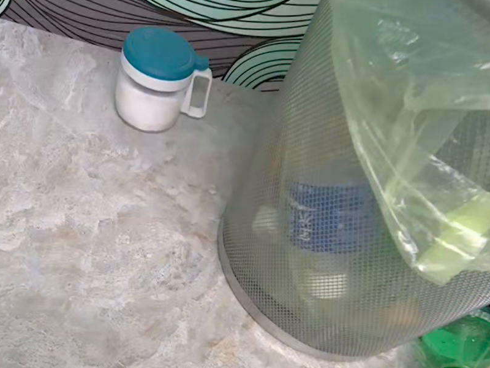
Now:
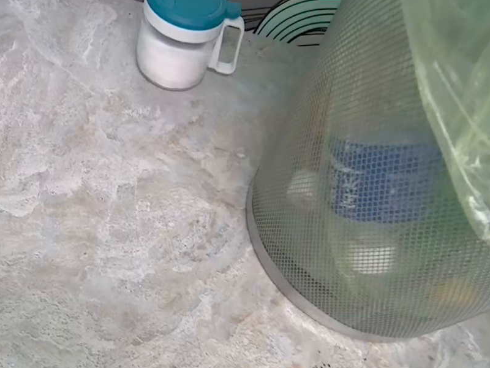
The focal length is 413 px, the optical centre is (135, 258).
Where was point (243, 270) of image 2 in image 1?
[216, 297]
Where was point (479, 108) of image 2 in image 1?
[400, 160]
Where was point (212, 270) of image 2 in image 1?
[188, 298]
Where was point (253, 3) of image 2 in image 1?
[220, 53]
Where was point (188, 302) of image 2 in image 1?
[166, 328]
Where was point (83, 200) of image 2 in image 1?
[67, 235]
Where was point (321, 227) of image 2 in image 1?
[283, 257]
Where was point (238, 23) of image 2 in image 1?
[206, 73]
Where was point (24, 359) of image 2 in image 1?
out of view
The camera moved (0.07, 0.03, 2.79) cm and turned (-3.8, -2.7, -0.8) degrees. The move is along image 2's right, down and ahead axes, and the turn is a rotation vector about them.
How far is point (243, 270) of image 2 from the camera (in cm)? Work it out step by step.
Match in image 1: (216, 297)
Lens distortion: small
Corrected for the turn = (216, 297) rotated by (3.8, 2.7, 0.8) degrees = (236, 271)
Disparity in x = 236 - 243 = -7 px, too small to triangulate
Estimated depth ~ 37.6 cm
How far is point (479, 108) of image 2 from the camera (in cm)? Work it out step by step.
Match in image 1: (400, 160)
Lens distortion: small, but non-square pixels can throw off triangulation
Estimated depth ~ 17.6 cm
